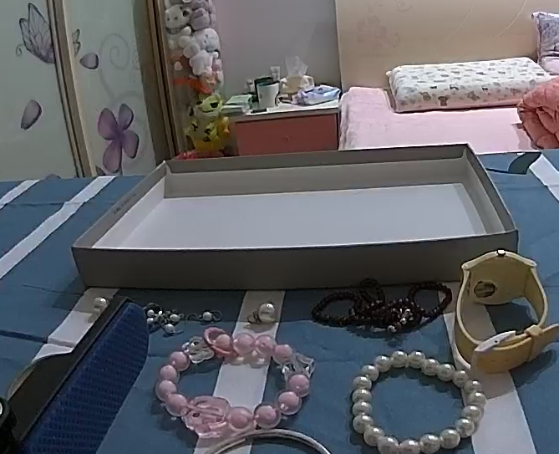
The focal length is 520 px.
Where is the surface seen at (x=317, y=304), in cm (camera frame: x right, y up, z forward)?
(2.4, -5.1, 33.6)

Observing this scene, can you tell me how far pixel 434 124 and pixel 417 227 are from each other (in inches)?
54.45

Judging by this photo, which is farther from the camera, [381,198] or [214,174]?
[214,174]

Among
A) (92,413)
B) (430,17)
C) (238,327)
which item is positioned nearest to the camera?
(92,413)

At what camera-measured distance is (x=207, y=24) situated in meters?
2.14

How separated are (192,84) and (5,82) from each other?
1.04 meters

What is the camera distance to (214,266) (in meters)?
0.35

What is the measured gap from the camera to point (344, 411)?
0.804 feet

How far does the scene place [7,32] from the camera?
130.4cm

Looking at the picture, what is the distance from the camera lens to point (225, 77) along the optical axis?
7.867 ft

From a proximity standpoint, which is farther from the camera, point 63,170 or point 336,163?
point 63,170

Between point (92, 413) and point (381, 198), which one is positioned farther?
point (381, 198)

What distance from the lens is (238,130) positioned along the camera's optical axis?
216.2cm

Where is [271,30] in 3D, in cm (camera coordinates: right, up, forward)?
(-5.5, 90.3, 227.6)

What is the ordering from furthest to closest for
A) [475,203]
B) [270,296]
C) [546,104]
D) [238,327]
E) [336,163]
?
[546,104] → [336,163] → [475,203] → [270,296] → [238,327]

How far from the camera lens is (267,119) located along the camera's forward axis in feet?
6.94

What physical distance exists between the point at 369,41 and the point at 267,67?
499 mm

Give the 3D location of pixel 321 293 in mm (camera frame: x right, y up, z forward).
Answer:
(27, -45, 346)

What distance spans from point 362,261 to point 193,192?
26.2 cm

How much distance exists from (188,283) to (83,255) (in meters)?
0.09

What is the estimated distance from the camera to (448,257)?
32.2 cm

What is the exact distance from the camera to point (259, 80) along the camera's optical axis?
225.3 centimetres

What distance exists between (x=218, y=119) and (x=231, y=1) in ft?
1.88
